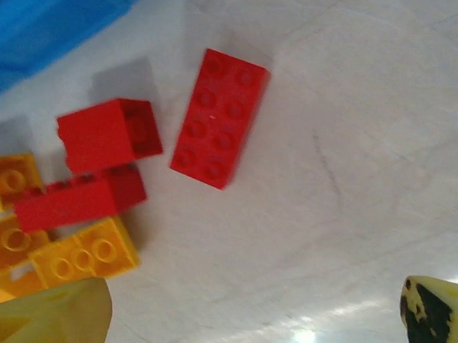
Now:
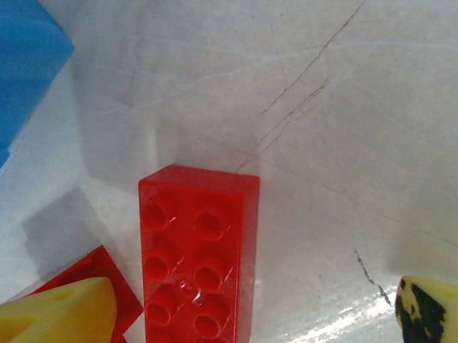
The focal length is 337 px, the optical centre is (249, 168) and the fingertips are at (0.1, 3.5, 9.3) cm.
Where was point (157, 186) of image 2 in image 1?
[217, 52]
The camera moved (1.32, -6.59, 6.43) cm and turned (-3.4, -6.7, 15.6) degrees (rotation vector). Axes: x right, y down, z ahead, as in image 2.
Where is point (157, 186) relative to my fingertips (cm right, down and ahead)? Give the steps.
Match in image 1: (217, 52)
Lens distortion: small
Without the rotation = (217, 52) rotated by (3.4, 6.7, -15.6) degrees = (223, 38)
Parallax in y = 38 - 186 = -148 px
Pixels from centre = 38 - 168 = -130 px
Depth = (focal length * move down - pixels from centre * move ahead) / parallax = (337 * (-6.59) - (-130) * 6.43) / (-148) = (-2220.83 - (-835.9)) / (-148) = -1384.93 / (-148) = 9.4 cm
Right of the camera = (x - centre x) * depth / focal length = (157 - 249) * 9.4 / 337 = -2.6 cm
Down from the camera = (y - centre y) * depth / focal length = (186 - 168) * 9.4 / 337 = 0.5 cm
From the fingertips = (right, down, depth) - fingertips = (-2.6, 0.5, 9.4) - (0.1, 3.5, 9.3) = (-2.7, -3.0, 0.1) cm
Would the fingertips close on that exact spot? no
